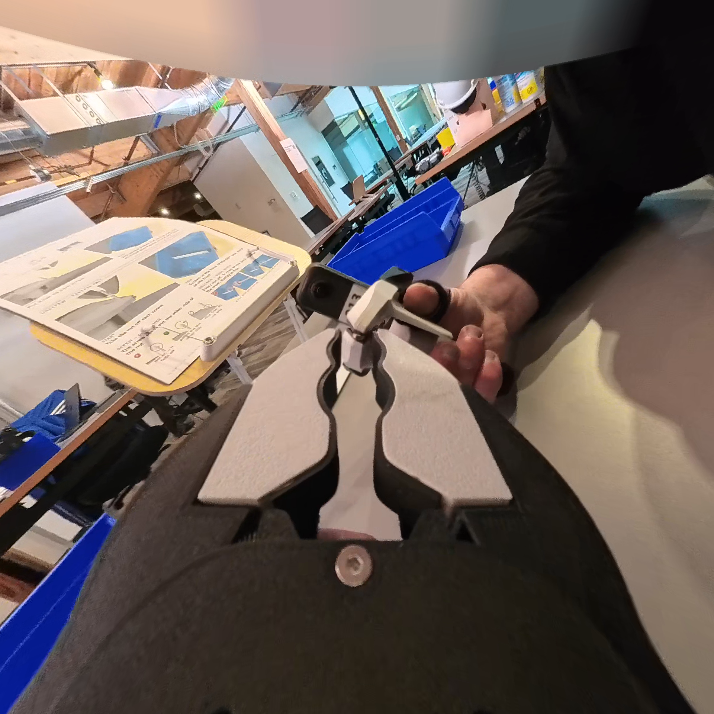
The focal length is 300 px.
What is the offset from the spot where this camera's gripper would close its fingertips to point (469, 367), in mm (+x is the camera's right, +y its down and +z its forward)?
(81, 18, 72)

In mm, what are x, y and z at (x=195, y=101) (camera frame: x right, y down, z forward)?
(-1925, -3048, 3576)

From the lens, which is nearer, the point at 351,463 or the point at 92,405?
the point at 351,463

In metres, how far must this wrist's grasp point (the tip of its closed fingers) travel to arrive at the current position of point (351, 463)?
0.22

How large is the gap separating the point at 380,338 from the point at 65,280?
20.23 inches

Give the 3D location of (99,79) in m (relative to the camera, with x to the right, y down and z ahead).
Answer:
(-2.792, -3.010, 3.248)

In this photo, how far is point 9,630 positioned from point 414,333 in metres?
0.48

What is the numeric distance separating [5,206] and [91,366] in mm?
4851

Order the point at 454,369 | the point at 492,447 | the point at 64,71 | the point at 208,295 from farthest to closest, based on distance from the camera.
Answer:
1. the point at 64,71
2. the point at 208,295
3. the point at 454,369
4. the point at 492,447

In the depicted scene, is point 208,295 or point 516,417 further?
point 208,295

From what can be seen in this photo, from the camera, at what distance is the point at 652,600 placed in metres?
0.14

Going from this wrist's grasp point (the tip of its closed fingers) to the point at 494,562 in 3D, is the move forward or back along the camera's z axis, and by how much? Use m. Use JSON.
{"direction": "back", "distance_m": 0.093}

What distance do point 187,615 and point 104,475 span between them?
2254mm

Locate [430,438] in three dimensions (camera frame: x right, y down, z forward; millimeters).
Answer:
(19, 21, 76)

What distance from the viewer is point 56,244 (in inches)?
20.22

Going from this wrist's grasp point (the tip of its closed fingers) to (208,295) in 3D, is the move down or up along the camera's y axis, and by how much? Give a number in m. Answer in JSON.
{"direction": "up", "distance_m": 0.077}

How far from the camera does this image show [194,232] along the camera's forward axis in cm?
51.8

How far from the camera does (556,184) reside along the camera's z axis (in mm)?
311

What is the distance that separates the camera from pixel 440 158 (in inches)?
64.04

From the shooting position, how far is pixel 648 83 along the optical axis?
22.2cm

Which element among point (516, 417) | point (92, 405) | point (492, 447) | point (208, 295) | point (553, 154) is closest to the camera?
point (492, 447)

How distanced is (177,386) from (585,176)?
47.7 cm

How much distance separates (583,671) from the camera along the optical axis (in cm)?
3.9

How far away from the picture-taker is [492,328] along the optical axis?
26.1 cm

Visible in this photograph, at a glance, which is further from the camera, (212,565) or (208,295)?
(208,295)

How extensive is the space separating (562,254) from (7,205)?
5.19 metres

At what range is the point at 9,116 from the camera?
266.5 cm
